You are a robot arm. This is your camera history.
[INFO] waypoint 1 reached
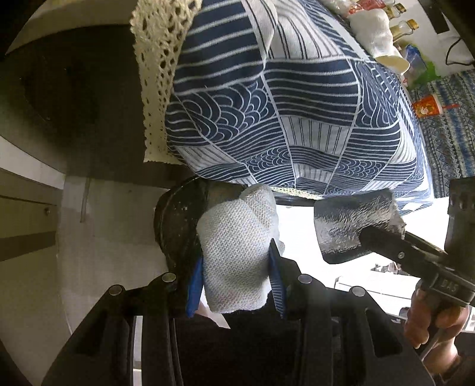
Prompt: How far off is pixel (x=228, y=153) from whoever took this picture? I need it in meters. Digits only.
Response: 0.218

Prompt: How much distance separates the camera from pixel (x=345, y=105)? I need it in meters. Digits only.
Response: 0.112

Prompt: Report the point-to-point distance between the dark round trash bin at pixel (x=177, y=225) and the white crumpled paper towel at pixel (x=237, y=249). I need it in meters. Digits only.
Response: 0.328

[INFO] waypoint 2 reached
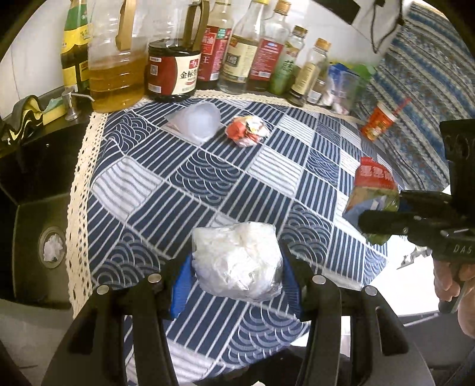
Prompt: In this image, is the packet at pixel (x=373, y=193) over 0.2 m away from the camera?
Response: no

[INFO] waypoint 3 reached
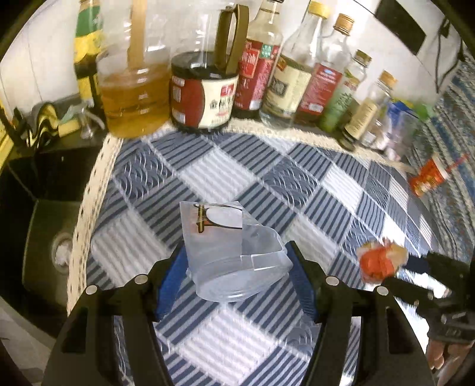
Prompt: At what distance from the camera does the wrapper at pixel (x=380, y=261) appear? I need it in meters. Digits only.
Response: 0.113

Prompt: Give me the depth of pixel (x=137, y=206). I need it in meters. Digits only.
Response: 0.193

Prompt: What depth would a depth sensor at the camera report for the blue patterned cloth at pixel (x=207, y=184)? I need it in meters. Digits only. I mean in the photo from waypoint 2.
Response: 0.222

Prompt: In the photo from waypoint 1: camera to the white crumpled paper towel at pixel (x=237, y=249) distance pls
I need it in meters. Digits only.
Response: 0.097

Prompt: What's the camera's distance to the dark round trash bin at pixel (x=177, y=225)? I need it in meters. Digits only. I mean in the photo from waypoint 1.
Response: 0.394

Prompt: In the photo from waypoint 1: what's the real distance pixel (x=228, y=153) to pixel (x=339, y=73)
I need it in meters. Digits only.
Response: 0.156

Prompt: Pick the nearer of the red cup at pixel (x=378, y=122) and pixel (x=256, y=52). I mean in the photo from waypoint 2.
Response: pixel (x=256, y=52)

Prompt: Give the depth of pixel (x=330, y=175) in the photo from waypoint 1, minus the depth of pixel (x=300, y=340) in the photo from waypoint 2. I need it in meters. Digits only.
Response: 0.147

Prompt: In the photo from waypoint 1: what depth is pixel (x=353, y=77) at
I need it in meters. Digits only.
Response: 0.090

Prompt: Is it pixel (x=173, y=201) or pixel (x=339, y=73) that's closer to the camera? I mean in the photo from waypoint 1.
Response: pixel (x=339, y=73)

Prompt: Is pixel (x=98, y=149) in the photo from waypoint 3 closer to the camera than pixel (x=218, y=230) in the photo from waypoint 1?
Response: no

